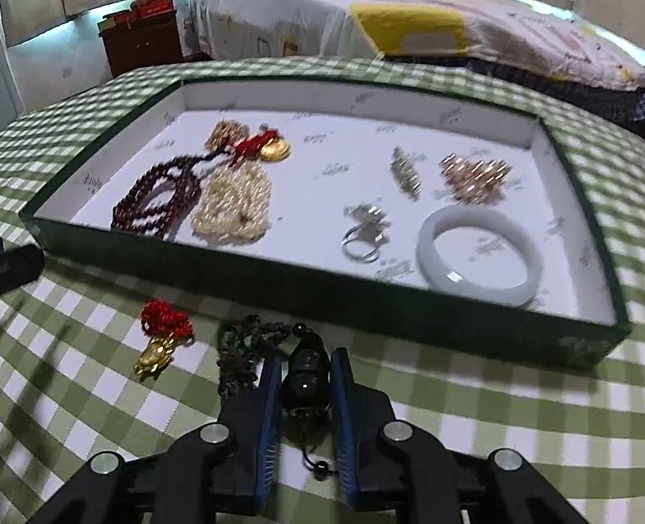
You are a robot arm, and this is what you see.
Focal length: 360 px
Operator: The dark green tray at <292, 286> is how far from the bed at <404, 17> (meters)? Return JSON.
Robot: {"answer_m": 0.52}
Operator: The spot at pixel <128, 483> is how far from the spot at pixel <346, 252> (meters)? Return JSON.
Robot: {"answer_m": 0.14}
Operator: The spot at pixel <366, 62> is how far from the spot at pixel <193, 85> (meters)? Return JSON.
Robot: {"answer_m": 0.25}
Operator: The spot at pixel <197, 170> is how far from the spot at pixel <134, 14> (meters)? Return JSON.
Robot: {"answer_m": 2.08}
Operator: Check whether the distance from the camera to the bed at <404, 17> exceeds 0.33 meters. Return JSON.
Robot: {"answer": true}
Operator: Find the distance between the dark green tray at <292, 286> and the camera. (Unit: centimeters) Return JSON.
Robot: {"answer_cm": 14}
